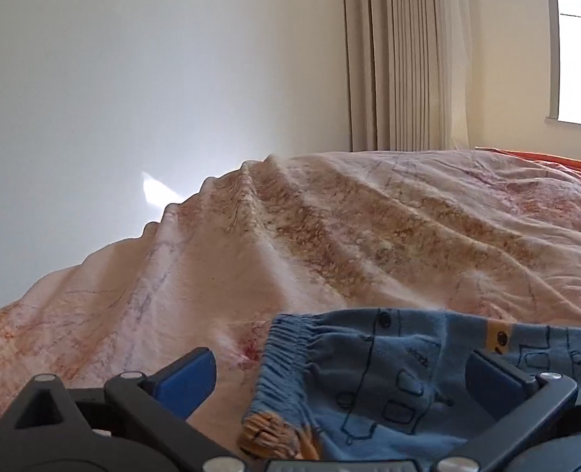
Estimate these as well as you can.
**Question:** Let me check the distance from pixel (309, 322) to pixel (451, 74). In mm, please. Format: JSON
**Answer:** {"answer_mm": 2430}

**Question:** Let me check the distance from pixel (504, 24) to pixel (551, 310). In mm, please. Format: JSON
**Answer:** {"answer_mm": 2574}

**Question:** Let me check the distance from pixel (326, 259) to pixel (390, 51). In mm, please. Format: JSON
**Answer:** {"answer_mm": 2431}

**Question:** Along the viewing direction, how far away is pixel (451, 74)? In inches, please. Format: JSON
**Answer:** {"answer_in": 85.7}

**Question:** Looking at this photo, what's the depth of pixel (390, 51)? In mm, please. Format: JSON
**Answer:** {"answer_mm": 2342}

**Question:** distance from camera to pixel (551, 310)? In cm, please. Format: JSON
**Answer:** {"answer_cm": 23.5}

